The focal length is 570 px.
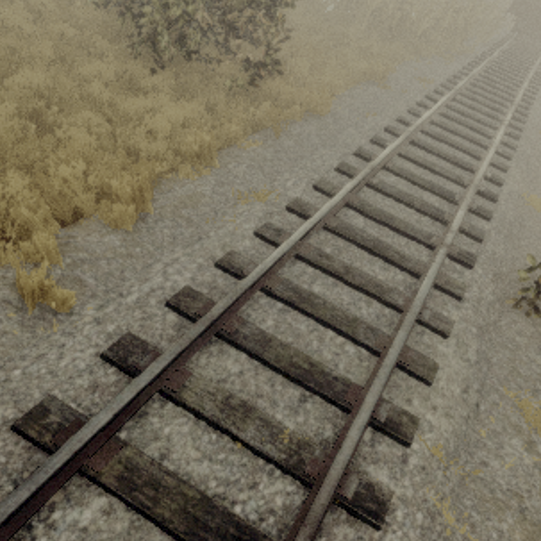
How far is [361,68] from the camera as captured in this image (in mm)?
16353

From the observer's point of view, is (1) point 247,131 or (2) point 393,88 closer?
(1) point 247,131

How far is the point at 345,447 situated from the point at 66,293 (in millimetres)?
2643

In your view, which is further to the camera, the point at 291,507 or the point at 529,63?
the point at 529,63

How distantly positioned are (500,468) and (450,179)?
22.1ft

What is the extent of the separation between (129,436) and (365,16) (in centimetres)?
2140

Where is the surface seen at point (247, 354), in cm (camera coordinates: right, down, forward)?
(-22, 78, 507)

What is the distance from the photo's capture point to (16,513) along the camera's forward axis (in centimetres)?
301

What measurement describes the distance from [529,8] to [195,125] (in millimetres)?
24978

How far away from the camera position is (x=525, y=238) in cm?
1041

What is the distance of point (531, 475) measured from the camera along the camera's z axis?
5.36 meters

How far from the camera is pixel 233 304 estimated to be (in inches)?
209

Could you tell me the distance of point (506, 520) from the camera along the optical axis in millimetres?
4722

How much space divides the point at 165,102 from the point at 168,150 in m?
1.33

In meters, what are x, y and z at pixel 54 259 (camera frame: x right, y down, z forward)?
(-2.10, -0.08, 5.44)

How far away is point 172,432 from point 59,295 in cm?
165

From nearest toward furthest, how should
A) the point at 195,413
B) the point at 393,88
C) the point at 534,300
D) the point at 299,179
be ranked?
the point at 195,413, the point at 534,300, the point at 299,179, the point at 393,88

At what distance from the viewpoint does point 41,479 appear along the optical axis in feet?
10.2

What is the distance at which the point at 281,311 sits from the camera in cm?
584

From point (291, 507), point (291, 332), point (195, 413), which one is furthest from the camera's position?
point (291, 332)

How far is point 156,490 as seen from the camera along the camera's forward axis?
11.5 feet

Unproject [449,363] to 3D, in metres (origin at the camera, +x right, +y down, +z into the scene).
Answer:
(1.84, 1.02, 6.12)

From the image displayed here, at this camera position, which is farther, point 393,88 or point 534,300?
point 393,88
